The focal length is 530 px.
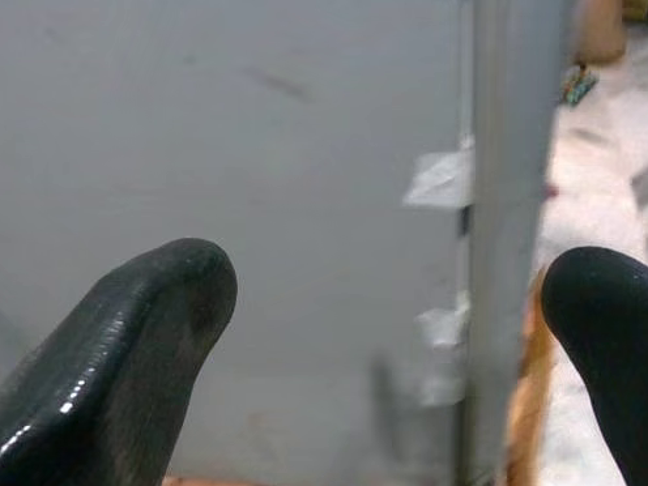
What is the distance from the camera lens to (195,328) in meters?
0.088

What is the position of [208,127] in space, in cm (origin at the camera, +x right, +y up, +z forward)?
(-5.9, 6.0, 27.8)

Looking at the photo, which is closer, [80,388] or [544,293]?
[80,388]

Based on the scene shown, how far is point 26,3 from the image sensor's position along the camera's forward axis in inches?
9.87

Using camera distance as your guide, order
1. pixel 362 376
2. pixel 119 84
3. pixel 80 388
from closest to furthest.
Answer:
pixel 80 388, pixel 119 84, pixel 362 376

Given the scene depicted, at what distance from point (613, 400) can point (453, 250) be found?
0.743ft

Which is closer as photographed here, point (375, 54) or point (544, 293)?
point (544, 293)

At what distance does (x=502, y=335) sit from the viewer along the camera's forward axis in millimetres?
350

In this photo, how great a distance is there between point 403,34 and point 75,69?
165 mm

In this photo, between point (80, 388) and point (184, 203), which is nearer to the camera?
point (80, 388)

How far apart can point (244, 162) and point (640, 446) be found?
0.797ft

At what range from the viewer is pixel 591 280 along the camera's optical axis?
3.42 inches

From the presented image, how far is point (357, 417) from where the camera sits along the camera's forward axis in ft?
1.498

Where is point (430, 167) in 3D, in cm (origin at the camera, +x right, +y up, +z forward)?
(5.4, 3.8, 26.7)

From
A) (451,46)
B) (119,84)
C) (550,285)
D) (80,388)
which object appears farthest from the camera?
(119,84)

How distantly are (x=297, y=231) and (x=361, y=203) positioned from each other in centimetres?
4.6

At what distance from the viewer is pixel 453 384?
395 millimetres

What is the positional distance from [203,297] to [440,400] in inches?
14.14

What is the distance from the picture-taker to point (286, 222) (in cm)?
31.2

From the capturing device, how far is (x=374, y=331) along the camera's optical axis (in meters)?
0.367

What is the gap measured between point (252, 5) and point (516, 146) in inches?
5.33

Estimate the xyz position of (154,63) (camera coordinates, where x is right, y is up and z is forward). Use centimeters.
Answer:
(-8.1, 8.6, 25.8)

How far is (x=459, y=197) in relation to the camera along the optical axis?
27.6 centimetres
